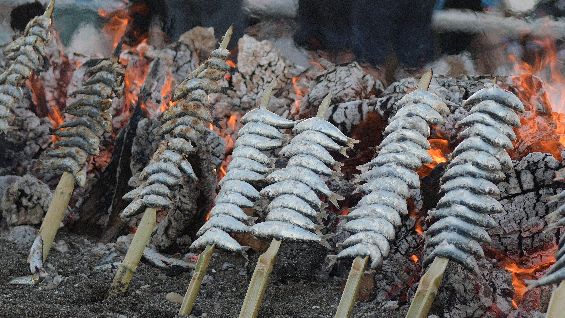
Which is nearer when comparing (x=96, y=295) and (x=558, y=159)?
(x=96, y=295)

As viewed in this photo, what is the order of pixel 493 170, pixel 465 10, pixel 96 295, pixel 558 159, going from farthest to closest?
pixel 465 10 → pixel 558 159 → pixel 96 295 → pixel 493 170

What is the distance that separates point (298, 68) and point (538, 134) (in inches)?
135

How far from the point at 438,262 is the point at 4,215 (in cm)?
528

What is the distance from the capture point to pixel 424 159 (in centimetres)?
321

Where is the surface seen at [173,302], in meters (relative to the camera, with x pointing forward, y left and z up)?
(3.81, 1.03, -1.35)

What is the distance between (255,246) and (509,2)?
14.5 feet

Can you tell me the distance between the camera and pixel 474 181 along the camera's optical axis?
2.96 metres

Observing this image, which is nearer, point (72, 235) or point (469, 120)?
point (469, 120)

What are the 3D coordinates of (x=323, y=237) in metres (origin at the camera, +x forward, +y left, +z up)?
(3.17, -0.32, -0.61)

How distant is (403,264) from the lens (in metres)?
3.99

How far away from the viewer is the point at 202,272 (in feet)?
11.4

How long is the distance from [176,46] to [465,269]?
5784mm

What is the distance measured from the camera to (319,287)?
4.09 meters

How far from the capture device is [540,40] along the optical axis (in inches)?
198

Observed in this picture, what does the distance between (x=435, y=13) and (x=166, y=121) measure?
12.4 feet

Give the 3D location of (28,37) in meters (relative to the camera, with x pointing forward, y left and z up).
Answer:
(5.12, 3.22, 1.53)

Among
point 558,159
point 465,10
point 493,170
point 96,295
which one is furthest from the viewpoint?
point 465,10

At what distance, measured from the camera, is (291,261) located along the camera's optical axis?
4.20 metres

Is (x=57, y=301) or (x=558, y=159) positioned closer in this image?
(x=57, y=301)

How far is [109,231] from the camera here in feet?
17.9

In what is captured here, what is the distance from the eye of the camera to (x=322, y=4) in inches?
235

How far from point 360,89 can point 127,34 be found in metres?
4.49
